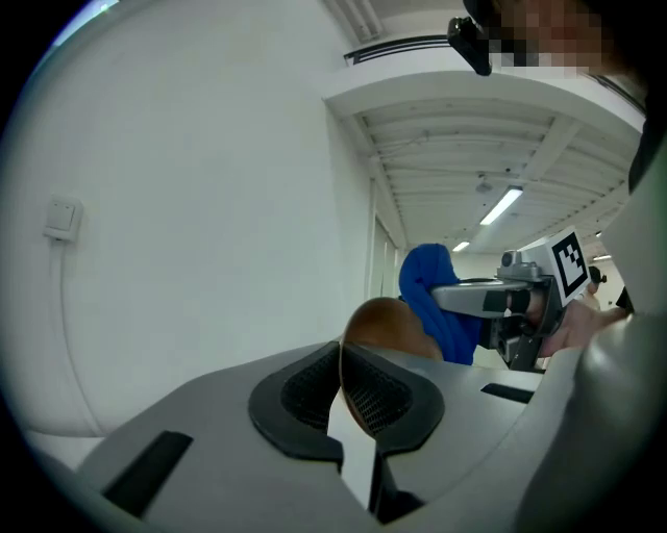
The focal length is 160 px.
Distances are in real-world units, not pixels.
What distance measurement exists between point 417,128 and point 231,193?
1.646m

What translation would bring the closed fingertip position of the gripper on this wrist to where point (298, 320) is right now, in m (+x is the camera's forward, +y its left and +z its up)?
(0.656, 0.206, -0.227)

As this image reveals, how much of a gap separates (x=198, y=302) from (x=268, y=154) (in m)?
0.586

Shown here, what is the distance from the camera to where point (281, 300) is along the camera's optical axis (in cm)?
66.2

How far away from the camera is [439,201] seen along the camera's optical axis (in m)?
2.318

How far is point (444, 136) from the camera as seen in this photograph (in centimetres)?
108.2

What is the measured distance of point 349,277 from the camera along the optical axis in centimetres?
133.4

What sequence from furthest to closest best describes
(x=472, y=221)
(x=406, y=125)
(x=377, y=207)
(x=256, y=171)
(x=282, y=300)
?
1. (x=472, y=221)
2. (x=377, y=207)
3. (x=406, y=125)
4. (x=282, y=300)
5. (x=256, y=171)

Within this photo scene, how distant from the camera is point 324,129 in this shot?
2.716 ft

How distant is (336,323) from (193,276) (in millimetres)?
985

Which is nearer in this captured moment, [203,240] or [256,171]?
[203,240]

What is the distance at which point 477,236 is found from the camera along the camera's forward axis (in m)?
3.436

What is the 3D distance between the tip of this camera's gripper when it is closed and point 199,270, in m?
0.472

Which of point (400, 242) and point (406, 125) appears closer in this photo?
point (406, 125)

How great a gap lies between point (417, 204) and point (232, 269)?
298.8 cm

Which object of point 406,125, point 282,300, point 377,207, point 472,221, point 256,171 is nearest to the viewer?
point 256,171

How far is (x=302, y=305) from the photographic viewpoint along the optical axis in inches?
31.15

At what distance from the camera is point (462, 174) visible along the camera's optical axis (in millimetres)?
1523

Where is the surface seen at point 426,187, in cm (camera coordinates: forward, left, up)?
(202.3, -133.1, 116.1)

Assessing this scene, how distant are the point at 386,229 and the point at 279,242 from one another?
3.021 m

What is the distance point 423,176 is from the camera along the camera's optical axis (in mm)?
1776

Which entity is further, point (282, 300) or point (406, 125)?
point (406, 125)

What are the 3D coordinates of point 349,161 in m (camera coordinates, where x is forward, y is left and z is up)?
(1.197, -0.104, 0.886)

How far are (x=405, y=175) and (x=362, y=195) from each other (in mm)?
881

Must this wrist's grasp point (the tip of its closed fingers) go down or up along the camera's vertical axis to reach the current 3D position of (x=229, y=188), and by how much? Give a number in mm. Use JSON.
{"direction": "up", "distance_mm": 299}

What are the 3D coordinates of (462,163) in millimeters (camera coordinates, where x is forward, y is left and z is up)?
(1351, -1451, 1186)

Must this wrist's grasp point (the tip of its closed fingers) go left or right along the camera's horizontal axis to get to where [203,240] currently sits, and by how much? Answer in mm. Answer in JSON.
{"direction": "left", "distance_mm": 390}
